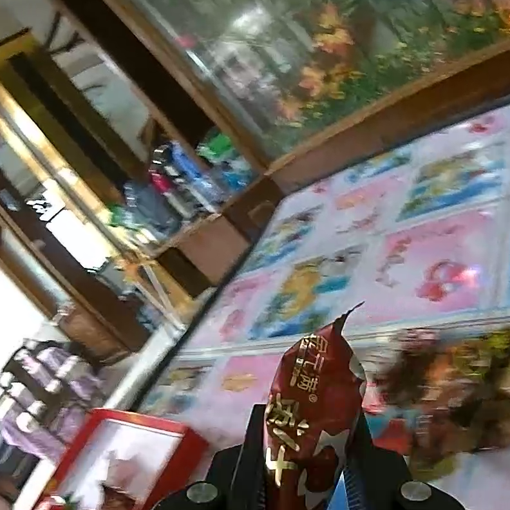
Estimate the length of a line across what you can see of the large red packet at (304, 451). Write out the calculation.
Actual size: about 2.0 cm
Endpoints: (264, 441), (344, 462)
Size in pixels = sqrt((344 - 264)^2 + (462 - 441)^2) = 83 px
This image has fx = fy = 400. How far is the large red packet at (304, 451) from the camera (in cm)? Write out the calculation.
Depth = focal length * actual size / size in pixels = 400 * 2.0 / 83 = 9.6 cm
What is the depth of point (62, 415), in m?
2.71
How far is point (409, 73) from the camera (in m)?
1.09
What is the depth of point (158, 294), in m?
2.30
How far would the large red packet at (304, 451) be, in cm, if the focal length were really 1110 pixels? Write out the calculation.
Depth = focal length * actual size / size in pixels = 1110 * 2.0 / 83 = 26.7 cm
